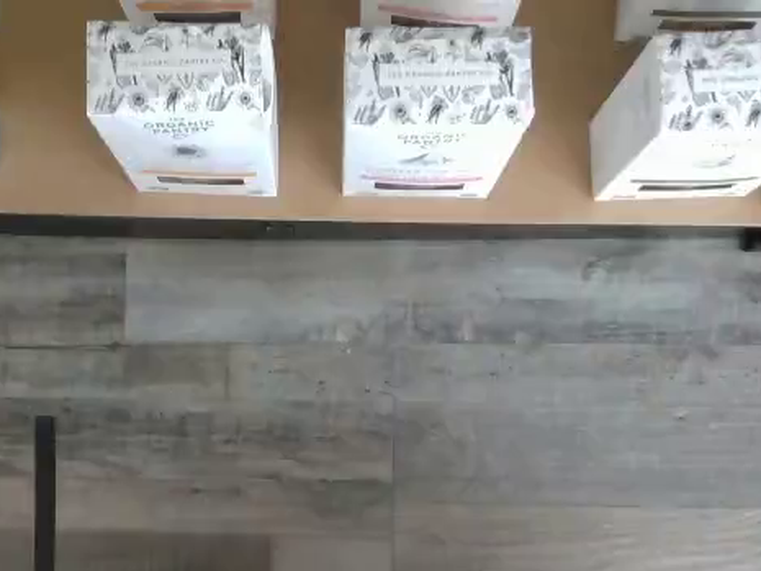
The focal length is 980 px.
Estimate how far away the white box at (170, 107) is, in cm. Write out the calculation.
True size: about 12.6 cm
Endpoints: (87, 106), (275, 110)
Apparent size = sqrt((275 - 87)^2 + (110 - 106)^2) = 188 px
Depth = focal length * true size / apparent size = 980 * 12.6 / 188 = 65.7 cm
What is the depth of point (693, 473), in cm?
86.0
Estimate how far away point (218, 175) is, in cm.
77.9
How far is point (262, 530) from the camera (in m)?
0.882
